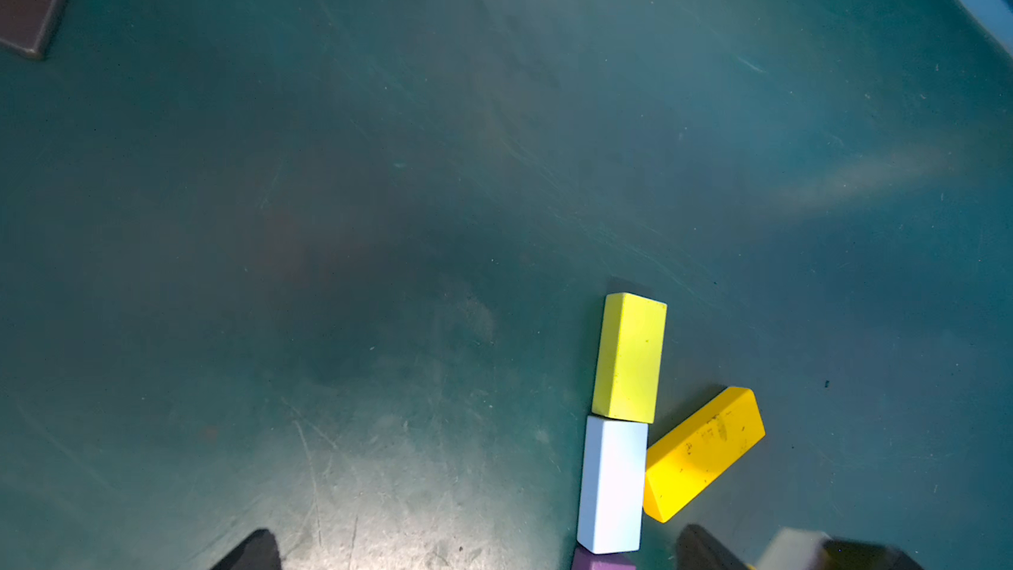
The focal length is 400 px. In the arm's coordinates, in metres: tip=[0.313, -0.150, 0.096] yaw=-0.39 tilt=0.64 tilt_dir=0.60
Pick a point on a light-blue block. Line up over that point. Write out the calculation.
Light-blue block: at (616, 439)
Where the gripper would land: (402, 436)
Error right in the image ~ 0.103 m
Error up in the image ~ -0.008 m
Image right, in the arm's axes = (cos(yaw), sin(yaw)) = (cos(-0.39), sin(-0.39)) = (0.925, -0.380)
Image up, in the arm's axes = (-sin(yaw), cos(yaw)) = (0.380, 0.925)
Move = error right * image right + error up * image up = 0.103 * (0.925, -0.380) + (-0.008) * (0.380, 0.925) = (0.092, -0.047) m
Goal = tip + move = (0.313, -0.150) + (0.092, -0.047) = (0.405, -0.197) m
Length of the move = sqrt(0.092**2 + (-0.047)**2) = 0.103 m
Lined up before the move (within 0.02 m)? 0.103 >= 0.02, so no
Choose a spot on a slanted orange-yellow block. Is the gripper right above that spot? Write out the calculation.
Slanted orange-yellow block: at (703, 447)
Where the gripper would land: (402, 436)
Error right in the image ~ 0.165 m
Error up in the image ~ -0.018 m
Image right, in the arm's axes = (cos(yaw), sin(yaw)) = (cos(-0.39), sin(-0.39)) = (0.925, -0.380)
Image up, in the arm's axes = (-sin(yaw), cos(yaw)) = (0.380, 0.925)
Move = error right * image right + error up * image up = 0.165 * (0.925, -0.380) + (-0.018) * (0.380, 0.925) = (0.146, -0.079) m
Goal = tip + move = (0.313, -0.150) + (0.146, -0.079) = (0.459, -0.229) m
Length of the move = sqrt(0.146**2 + (-0.079)**2) = 0.166 m
Lined up (within 0.02 m)? 0.166 >= 0.02, so no
